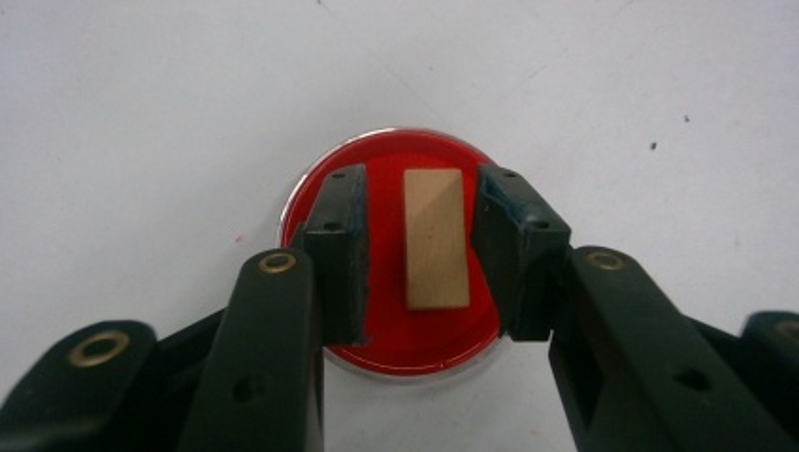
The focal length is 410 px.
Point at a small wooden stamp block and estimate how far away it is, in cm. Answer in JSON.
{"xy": [434, 238], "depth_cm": 10.0}
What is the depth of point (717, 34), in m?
0.16
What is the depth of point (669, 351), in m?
0.05
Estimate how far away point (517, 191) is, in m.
0.09
